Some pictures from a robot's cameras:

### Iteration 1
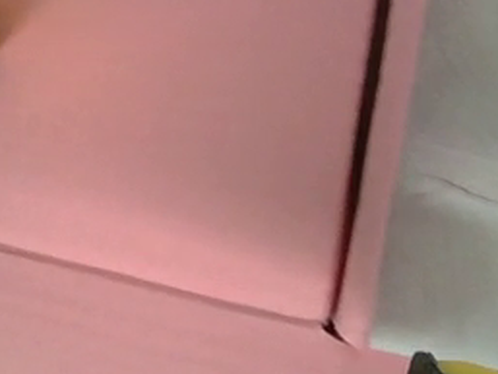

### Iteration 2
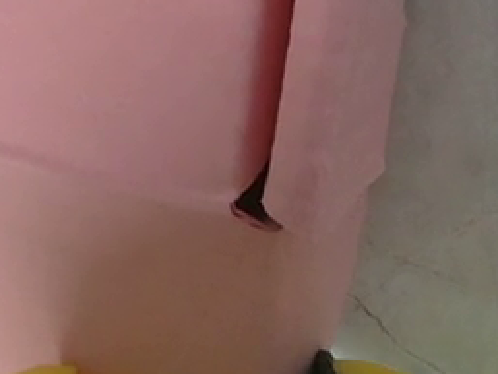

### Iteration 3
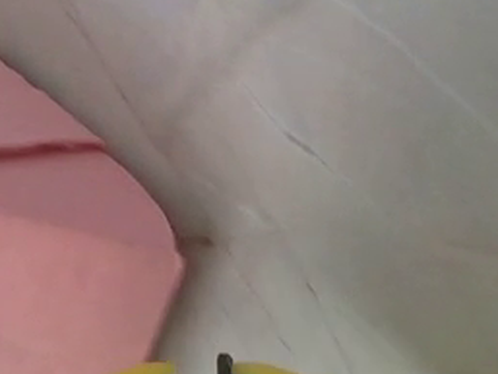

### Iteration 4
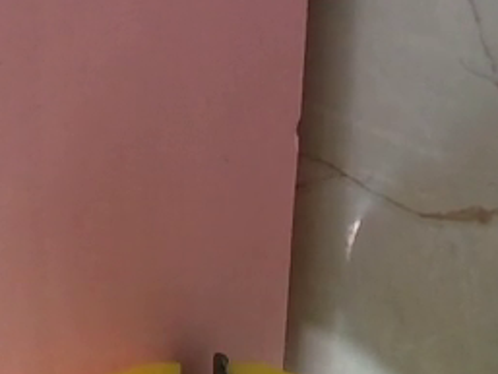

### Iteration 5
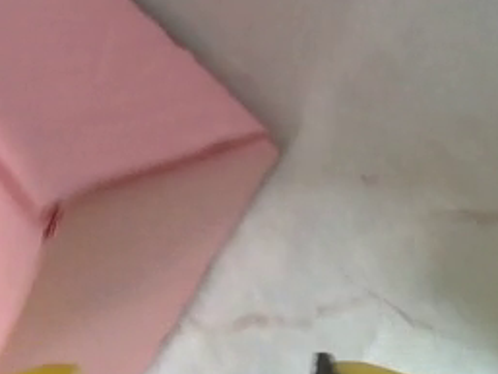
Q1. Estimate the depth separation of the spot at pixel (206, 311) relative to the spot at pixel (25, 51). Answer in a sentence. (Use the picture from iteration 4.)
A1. The gap is 0.025 m.

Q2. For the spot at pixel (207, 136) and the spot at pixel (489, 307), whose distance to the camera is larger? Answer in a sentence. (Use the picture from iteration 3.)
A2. My answer is the spot at pixel (207, 136).

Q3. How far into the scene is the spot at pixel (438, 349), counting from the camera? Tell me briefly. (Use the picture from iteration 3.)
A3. 0.102 m from the camera.

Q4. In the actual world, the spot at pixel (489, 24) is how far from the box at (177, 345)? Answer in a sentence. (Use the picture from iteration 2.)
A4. I'd say 0.055 m.

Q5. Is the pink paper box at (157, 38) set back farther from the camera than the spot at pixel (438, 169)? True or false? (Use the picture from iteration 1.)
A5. False.

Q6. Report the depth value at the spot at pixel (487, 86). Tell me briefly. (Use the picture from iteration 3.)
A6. Close to 0.093 m.

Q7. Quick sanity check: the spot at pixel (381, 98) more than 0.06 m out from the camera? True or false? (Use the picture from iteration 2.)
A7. True.

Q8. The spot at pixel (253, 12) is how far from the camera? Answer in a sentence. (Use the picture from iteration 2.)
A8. It's roughly 0.071 m from the lens.

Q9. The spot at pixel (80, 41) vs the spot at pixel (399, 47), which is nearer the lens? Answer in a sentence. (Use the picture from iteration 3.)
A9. The spot at pixel (399, 47) is closer to the camera.

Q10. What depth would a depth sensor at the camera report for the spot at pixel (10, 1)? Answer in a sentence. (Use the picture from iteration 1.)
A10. That's 0.150 m.

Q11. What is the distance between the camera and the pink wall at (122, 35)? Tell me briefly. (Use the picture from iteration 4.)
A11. Approximately 0.075 m.

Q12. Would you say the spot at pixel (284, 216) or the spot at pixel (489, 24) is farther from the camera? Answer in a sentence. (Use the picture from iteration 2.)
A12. The spot at pixel (489, 24) is the more distant one.

